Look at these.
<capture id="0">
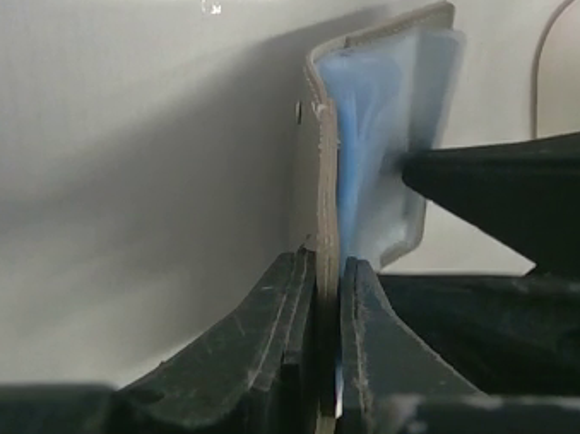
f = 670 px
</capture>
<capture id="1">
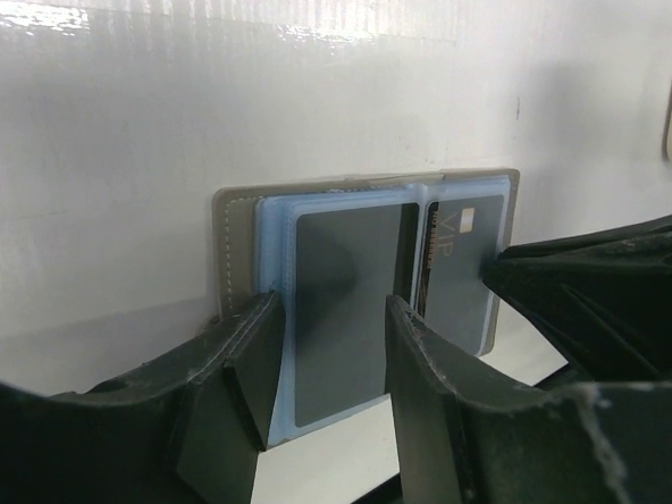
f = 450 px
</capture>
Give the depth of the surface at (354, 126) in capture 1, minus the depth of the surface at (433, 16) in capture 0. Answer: -2.6 in
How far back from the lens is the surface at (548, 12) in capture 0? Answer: Around 12.5 in
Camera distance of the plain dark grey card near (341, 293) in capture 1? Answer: Around 6.4 in
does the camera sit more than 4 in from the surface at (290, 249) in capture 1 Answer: Yes
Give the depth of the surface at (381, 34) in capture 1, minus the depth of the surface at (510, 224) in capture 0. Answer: -3.0 in
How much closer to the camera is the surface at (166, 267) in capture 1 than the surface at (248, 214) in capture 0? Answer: 3.5 in
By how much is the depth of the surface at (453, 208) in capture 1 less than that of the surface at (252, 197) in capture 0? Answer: 1.3 in
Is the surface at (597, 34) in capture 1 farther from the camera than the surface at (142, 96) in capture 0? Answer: Yes
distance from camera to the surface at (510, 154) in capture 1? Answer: Around 8.4 in
